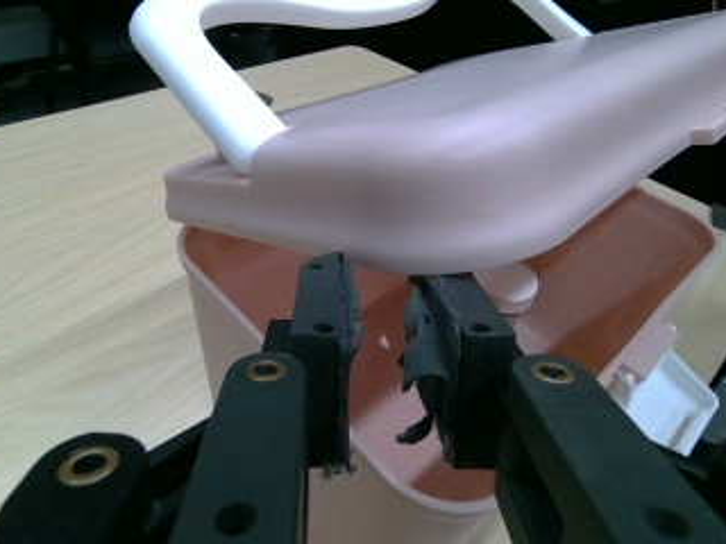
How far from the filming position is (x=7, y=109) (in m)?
1.671

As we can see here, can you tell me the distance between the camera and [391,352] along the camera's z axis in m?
0.324

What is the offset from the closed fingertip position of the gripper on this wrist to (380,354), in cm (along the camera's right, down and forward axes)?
(0.6, 4.6, 20.8)

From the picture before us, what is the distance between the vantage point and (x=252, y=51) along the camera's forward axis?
2293mm

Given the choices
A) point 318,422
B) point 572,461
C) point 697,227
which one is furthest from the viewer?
point 697,227

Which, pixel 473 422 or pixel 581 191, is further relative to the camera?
pixel 581 191

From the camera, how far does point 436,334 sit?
89 mm

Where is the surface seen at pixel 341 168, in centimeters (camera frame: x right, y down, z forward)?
(-0.4, -2.1, 9.9)

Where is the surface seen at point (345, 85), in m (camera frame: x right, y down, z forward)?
(-0.023, -0.243, 0.639)

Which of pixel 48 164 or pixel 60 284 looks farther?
pixel 48 164

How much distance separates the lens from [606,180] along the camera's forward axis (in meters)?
0.112

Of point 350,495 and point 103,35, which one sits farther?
point 103,35

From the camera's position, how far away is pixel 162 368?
296 millimetres

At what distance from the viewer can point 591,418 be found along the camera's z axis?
62 mm

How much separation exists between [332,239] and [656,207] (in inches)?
8.63

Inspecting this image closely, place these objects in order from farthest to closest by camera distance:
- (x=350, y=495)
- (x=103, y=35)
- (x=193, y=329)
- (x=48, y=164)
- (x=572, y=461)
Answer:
(x=103, y=35), (x=48, y=164), (x=193, y=329), (x=350, y=495), (x=572, y=461)

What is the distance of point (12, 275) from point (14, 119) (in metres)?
1.697

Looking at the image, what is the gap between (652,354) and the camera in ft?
0.591

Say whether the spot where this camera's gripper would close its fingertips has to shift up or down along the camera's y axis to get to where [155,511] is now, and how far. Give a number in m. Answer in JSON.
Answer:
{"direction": "down", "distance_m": 0.023}

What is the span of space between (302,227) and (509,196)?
0.052m

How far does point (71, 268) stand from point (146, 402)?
0.446ft

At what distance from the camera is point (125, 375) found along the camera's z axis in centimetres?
29.0

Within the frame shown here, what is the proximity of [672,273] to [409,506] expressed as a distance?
0.670ft

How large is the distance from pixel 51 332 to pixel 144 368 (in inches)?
2.76

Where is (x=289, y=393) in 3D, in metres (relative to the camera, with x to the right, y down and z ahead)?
(-0.010, 0.016, 0.065)

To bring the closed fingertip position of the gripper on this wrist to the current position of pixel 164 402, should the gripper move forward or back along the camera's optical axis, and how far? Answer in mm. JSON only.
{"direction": "forward", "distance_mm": 166}

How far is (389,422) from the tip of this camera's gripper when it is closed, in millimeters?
193
